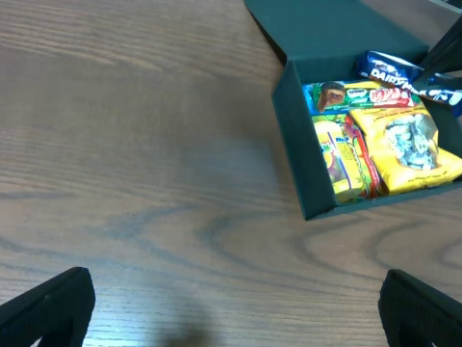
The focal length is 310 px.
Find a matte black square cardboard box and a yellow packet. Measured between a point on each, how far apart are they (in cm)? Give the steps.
Matte black square cardboard box: at (320, 32), depth ≈ 43.0 cm
Yellow packet: at (415, 165), depth ≈ 37.0 cm
Gap in the image plane ≈ 20.9 cm
Depth gap = 43.0 - 37.0 = 6.0 cm
Total distance = √(gap in the image plane² + depth gap²) = √(20.9² + 6.0²) = 21.7 cm
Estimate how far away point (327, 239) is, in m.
0.389
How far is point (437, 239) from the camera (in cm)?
41.3
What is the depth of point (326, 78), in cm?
41.8
